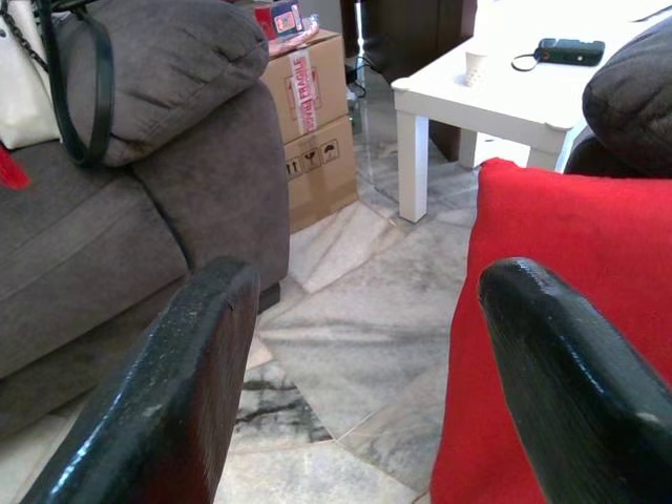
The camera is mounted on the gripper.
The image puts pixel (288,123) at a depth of 0.859 m.
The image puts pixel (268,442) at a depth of 0.675 m.
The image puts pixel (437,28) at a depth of 1.023 m.
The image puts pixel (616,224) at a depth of 0.305 m.
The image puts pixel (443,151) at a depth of 1.152 m.
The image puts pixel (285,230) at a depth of 0.750 m.
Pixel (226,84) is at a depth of 0.526 m.
